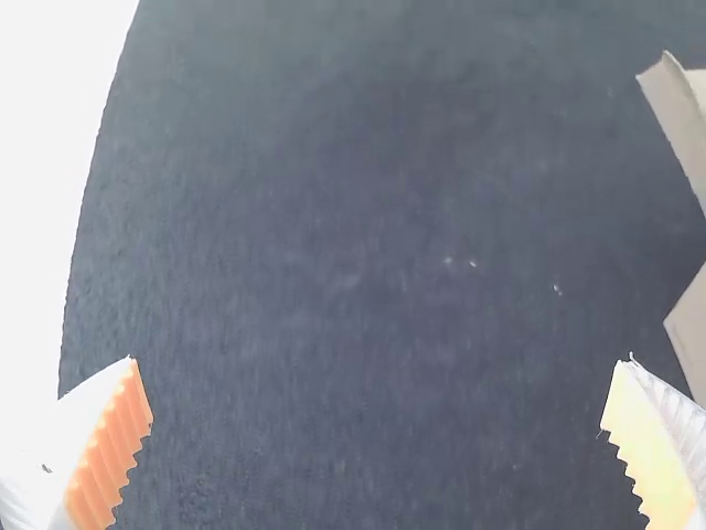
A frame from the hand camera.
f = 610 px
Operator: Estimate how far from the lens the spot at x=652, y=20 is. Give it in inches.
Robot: 22.8 inches
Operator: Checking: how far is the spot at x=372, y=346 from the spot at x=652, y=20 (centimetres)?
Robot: 50.6 centimetres
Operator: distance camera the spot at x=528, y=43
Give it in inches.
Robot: 21.4 inches
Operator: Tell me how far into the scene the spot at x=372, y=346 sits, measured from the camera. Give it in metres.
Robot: 0.385 metres
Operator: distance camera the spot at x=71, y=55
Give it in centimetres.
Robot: 59.1 centimetres
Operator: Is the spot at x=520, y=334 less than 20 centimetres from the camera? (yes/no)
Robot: no
